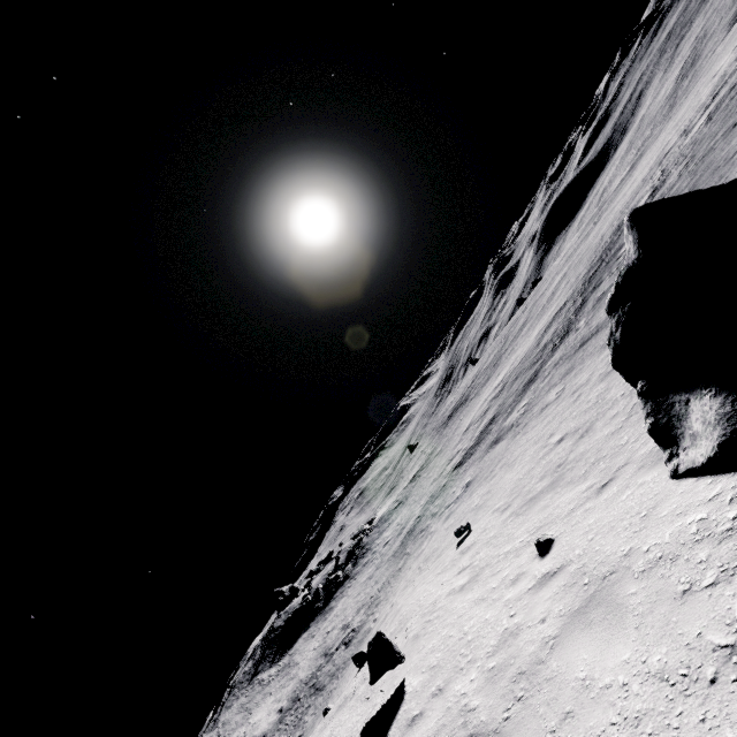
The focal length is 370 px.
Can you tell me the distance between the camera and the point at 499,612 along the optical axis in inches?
195

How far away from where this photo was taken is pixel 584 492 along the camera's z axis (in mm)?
6449

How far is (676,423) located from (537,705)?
3.45m

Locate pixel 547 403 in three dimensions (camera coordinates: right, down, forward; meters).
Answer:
(6.80, 1.33, 14.00)

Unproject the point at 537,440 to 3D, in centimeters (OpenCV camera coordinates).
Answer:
(536, 229, 1172)

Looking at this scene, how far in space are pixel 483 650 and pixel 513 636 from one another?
1.81ft

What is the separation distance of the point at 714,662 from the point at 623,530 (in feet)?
6.78

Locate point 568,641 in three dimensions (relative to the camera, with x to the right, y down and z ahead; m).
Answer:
(1.84, 2.53, 3.40)

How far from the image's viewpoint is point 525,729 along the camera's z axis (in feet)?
9.91

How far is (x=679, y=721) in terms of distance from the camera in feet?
7.00

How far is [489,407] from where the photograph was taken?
25.7 meters

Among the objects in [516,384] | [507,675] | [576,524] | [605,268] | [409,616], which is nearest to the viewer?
[507,675]

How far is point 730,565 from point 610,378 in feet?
26.8

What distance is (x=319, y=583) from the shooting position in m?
39.3

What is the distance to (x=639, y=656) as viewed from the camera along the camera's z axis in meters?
2.67

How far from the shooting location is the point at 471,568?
793cm

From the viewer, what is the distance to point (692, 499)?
3.58 m

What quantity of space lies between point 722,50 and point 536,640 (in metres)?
35.7

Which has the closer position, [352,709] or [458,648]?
[458,648]

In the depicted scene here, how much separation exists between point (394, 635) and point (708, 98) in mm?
27065

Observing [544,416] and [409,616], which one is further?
[544,416]

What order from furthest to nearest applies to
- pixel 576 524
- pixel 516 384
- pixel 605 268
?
pixel 516 384, pixel 605 268, pixel 576 524
